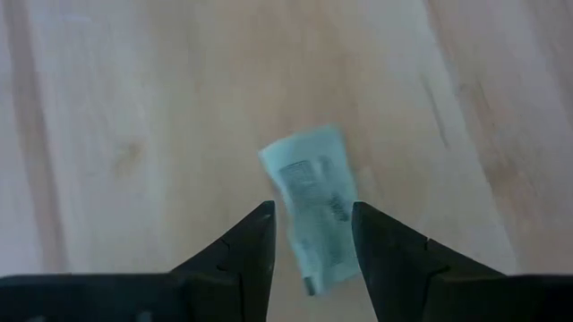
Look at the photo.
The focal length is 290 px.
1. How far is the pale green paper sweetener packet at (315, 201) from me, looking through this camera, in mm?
Around 118 millimeters
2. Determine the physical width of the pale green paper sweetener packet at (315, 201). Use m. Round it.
Around 0.03 meters
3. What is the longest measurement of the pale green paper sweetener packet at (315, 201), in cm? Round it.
Around 6 centimeters
